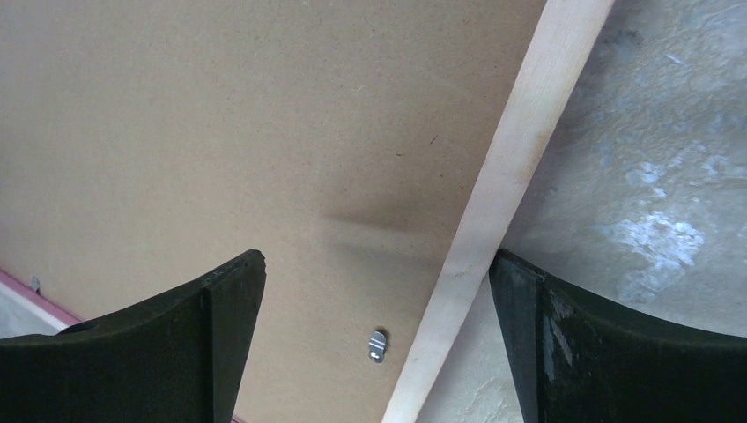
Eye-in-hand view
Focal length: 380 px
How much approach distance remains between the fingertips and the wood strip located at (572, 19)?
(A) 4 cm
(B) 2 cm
B
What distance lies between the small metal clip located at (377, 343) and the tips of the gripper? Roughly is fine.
6 cm
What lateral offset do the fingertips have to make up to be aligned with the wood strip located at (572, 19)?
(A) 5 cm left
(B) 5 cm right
B
